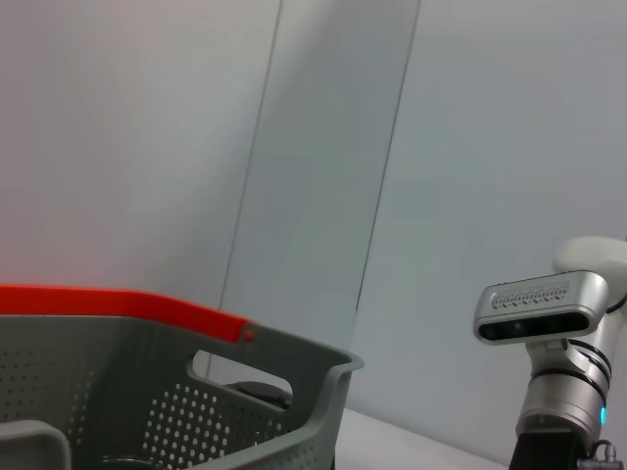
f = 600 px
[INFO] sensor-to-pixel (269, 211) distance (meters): 0.751
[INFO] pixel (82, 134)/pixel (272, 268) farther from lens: pixel (272, 268)
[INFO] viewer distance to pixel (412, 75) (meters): 0.991
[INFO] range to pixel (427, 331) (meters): 0.965
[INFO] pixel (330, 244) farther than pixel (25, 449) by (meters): 0.695
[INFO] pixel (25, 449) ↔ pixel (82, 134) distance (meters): 0.355
